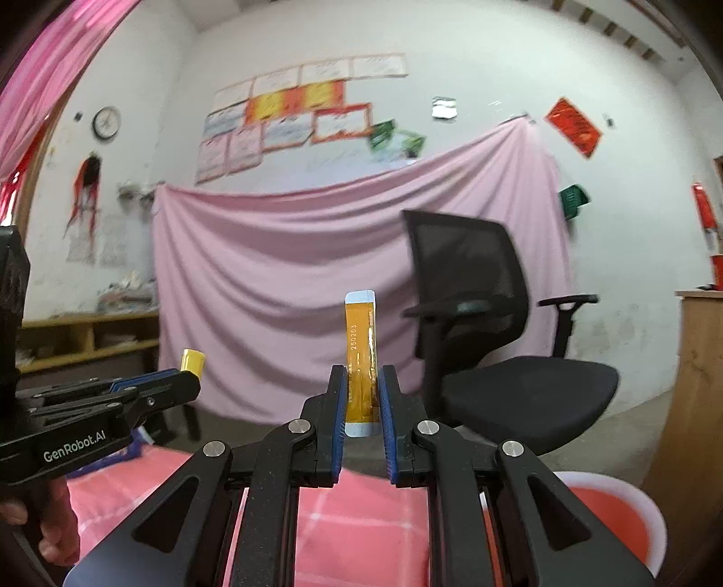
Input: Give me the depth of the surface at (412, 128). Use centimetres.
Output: about 102.7 centimetres
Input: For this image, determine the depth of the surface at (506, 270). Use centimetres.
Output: about 82.9 centimetres
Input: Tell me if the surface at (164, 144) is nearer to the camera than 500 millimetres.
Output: no
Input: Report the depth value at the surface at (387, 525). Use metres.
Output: about 0.224 metres
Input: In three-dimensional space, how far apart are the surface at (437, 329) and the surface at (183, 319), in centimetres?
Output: about 106.2 centimetres
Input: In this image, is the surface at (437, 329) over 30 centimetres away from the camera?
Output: yes
